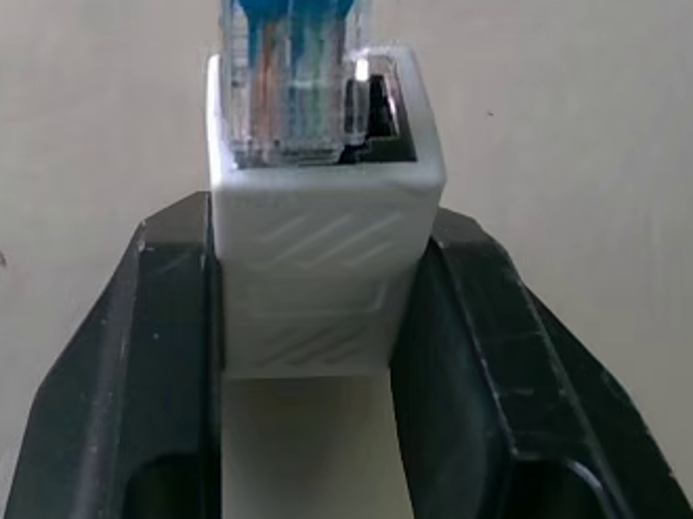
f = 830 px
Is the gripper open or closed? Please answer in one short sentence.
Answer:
The gripper is closed around an object.
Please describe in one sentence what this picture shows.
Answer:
The picture shows a gripper holding a small white plastic coupler, with a clear cable plug at its upper end, against a plain light surface.
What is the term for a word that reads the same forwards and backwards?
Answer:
A palindrome
How far apart are the white coupler at [322, 261] and the spot at pixel [112, 341] in real space, point to point? Tell me briefly.
Answer:
Approximately 22 millimetres.
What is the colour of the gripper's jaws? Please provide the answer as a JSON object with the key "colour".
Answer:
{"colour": "black"}
